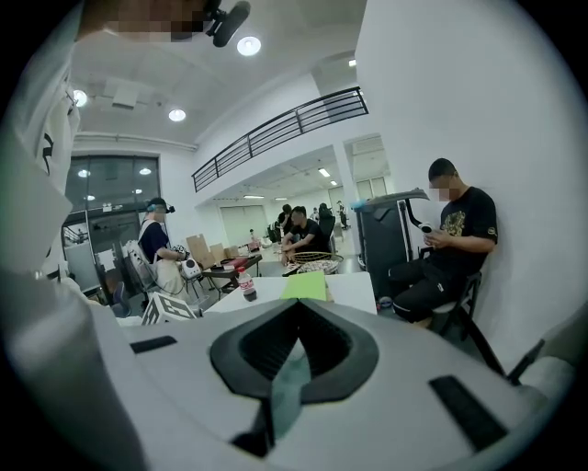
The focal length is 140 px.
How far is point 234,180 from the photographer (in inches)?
144.56

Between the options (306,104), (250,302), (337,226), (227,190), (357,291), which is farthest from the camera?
(337,226)

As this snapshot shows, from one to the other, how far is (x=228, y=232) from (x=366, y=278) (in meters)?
6.43

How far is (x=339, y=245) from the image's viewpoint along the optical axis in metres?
4.46

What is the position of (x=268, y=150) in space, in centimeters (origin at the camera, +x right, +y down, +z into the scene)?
(-68.9, -205.3, 311.6)

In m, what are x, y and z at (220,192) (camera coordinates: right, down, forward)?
(-2.438, -1.309, 4.073)

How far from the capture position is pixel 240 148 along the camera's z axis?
3519mm

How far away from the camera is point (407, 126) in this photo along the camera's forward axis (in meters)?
1.06

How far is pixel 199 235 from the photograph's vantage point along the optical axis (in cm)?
451.3

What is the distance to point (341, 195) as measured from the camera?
6.46 metres

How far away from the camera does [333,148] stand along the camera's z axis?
266.5cm

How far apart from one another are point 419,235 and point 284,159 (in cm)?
298.1

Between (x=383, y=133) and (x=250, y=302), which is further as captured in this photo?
(x=383, y=133)

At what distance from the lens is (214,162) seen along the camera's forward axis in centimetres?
398.4

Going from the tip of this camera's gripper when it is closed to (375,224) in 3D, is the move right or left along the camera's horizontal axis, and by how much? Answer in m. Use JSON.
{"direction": "right", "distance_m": 0.703}

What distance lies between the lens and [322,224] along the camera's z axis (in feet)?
7.09

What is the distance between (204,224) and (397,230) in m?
6.07

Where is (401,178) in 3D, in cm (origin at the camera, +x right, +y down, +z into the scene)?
(154.6, -81.2, 167.8)

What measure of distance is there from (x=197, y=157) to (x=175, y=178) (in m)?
1.17

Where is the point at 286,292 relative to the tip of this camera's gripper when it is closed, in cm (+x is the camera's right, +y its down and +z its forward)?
(-3.1, 16.2, 37.8)

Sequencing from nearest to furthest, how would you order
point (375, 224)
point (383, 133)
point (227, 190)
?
point (375, 224)
point (383, 133)
point (227, 190)

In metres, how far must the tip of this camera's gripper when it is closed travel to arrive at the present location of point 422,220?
1.39

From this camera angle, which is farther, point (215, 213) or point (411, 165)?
point (215, 213)

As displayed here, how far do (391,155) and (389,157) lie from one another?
0.17m

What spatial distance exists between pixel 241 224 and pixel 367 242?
6382mm

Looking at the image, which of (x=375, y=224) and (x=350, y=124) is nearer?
(x=375, y=224)

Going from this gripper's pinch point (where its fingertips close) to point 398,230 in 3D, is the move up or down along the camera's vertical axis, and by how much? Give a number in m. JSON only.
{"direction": "up", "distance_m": 0.078}
